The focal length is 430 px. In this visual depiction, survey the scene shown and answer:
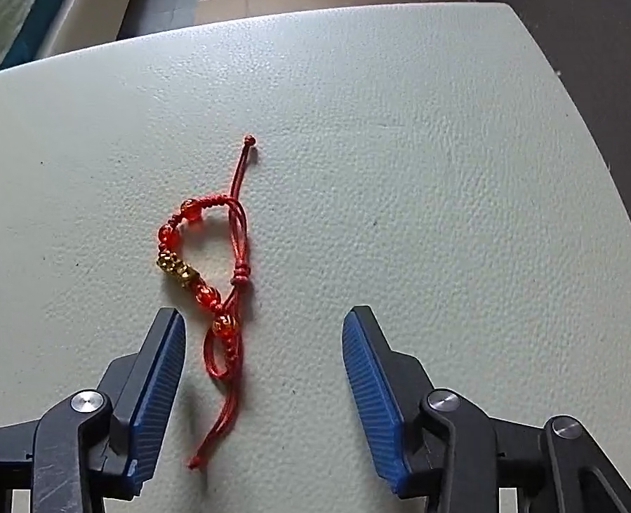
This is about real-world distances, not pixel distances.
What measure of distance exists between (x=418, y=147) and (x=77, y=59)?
0.179 meters

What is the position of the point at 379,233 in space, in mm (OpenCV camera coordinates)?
(21, -7, 142)

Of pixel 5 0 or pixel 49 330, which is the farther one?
pixel 5 0

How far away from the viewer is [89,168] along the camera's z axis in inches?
6.19

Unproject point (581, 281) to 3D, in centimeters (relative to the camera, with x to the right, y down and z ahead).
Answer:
(9.2, 1.1, 13.0)

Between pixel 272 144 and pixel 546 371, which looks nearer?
pixel 546 371

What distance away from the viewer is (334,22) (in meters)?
0.187

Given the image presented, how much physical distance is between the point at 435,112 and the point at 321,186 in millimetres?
57

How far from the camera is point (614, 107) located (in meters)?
0.497

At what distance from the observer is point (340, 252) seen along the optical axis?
14.0 centimetres

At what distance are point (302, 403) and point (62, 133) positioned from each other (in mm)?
154

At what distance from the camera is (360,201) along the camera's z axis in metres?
0.147

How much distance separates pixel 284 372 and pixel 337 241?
0.046 metres

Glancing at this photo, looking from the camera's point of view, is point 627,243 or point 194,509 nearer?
point 194,509

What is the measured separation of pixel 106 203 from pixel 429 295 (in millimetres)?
121

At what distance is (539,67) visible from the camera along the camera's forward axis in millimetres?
170

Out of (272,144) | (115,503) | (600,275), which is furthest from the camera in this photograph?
(272,144)

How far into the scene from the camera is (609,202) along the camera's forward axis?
14.0cm

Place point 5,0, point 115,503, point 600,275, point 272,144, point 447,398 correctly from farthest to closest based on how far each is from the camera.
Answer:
1. point 5,0
2. point 272,144
3. point 600,275
4. point 115,503
5. point 447,398

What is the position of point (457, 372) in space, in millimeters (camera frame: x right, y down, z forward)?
(43, 35, 122)

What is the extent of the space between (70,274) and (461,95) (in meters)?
0.169

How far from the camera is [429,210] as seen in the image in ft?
0.474

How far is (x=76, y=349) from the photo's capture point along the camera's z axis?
12.7 cm
